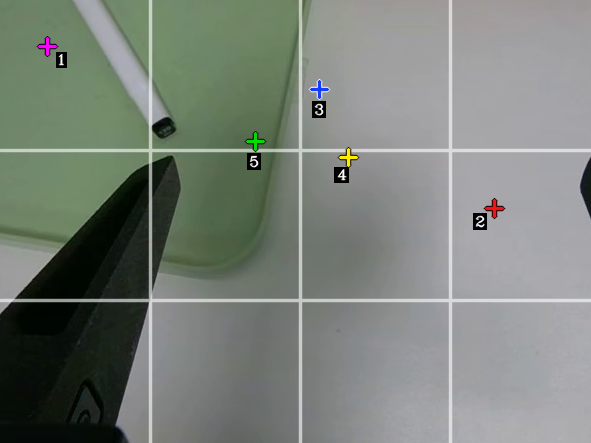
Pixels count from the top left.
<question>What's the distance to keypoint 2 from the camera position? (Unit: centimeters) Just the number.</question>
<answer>29.0</answer>
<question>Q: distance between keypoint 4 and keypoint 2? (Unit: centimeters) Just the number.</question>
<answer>8.7</answer>
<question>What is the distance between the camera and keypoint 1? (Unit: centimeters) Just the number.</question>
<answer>34.8</answer>
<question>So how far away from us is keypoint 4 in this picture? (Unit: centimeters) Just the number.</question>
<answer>30.8</answer>
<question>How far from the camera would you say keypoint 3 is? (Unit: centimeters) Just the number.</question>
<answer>31.9</answer>
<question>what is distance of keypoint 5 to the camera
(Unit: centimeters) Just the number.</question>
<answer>31.6</answer>
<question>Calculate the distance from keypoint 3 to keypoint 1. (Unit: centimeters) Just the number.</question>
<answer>18.0</answer>
